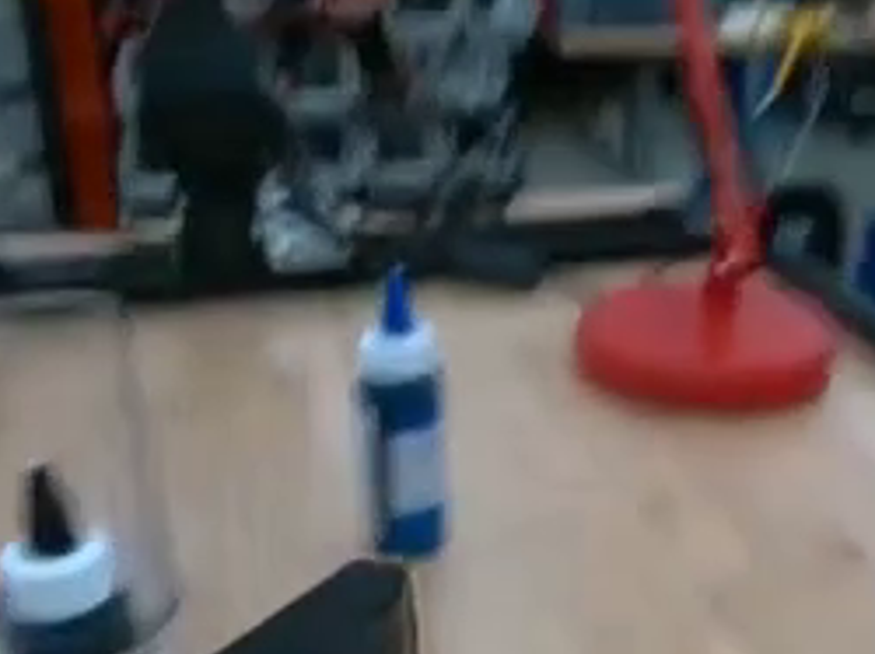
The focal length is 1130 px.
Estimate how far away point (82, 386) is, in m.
0.628
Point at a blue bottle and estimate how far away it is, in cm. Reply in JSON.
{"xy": [397, 354], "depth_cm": 44.7}
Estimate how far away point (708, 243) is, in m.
0.821
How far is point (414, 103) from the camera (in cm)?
238.6
